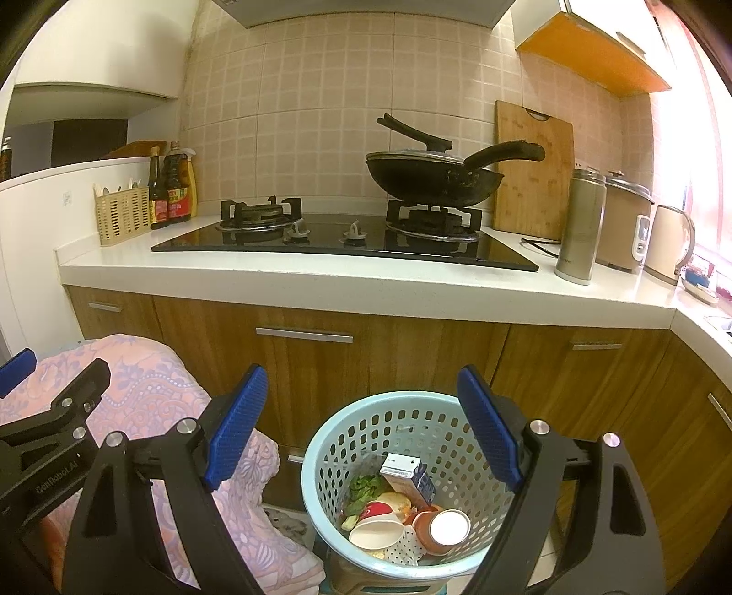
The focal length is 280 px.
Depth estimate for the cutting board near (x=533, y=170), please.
Roughly 72.3 centimetres from the viewpoint.
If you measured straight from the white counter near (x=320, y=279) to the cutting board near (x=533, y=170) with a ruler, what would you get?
Roughly 80.9 centimetres.
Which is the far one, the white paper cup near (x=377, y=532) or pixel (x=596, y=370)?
It would be pixel (x=596, y=370).
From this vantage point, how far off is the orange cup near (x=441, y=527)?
It's about 25.5 centimetres away.
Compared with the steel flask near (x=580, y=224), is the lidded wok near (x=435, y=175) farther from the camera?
Yes
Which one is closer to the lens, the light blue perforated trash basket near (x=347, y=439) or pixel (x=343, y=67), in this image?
The nearer one is the light blue perforated trash basket near (x=347, y=439).
